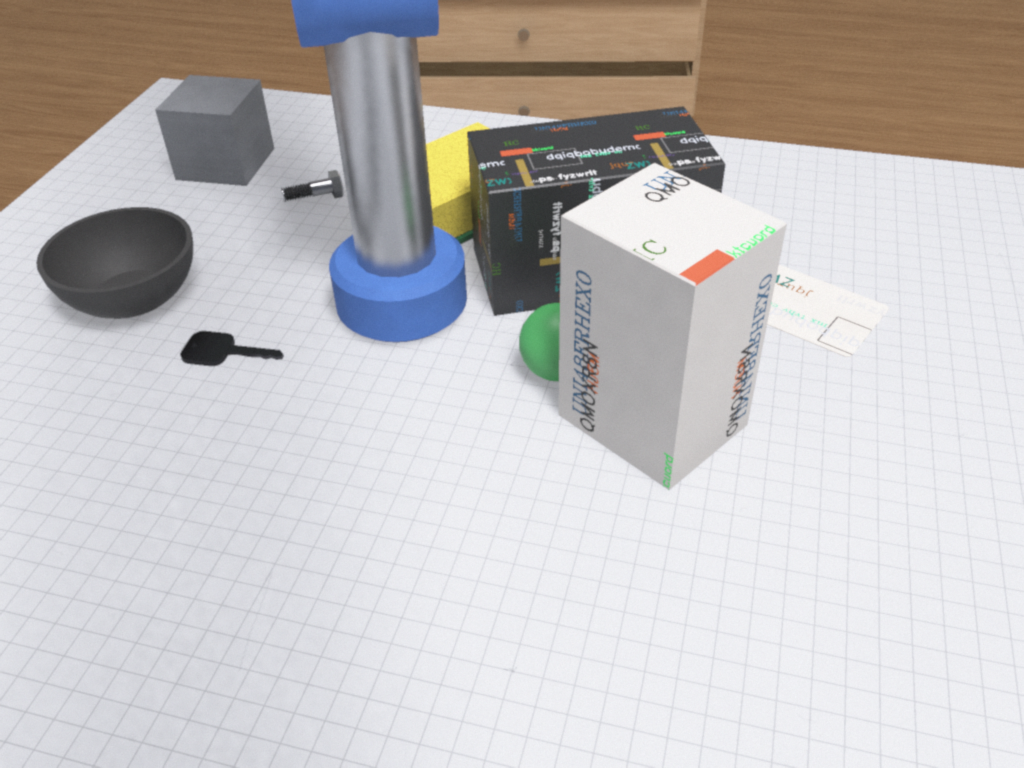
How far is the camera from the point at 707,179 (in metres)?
0.51

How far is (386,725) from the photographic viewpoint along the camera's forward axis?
1.197 ft

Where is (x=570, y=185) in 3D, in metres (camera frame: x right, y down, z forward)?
(0.030, -0.101, 0.498)

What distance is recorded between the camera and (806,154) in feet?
2.20

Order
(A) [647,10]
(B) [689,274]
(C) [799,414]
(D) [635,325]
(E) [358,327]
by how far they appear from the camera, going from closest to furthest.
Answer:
1. (B) [689,274]
2. (D) [635,325]
3. (C) [799,414]
4. (E) [358,327]
5. (A) [647,10]

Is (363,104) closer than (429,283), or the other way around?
(363,104)

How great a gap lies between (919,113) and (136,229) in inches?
90.89

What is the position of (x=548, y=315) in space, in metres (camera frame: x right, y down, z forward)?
(0.018, -0.034, 0.482)

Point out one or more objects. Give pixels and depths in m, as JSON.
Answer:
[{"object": "bowl", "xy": [118, 261], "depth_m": 0.579}, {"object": "key", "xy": [219, 349], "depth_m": 0.525}]

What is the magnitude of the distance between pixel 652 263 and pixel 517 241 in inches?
5.78

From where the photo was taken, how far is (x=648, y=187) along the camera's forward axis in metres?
0.42

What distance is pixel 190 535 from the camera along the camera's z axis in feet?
1.43

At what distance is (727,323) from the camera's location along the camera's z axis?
405mm

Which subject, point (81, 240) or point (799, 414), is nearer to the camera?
point (799, 414)

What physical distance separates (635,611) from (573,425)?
0.11 metres

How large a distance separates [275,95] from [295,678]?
20.26 inches

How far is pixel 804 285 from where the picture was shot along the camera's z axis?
1.834 feet

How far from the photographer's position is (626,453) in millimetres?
457
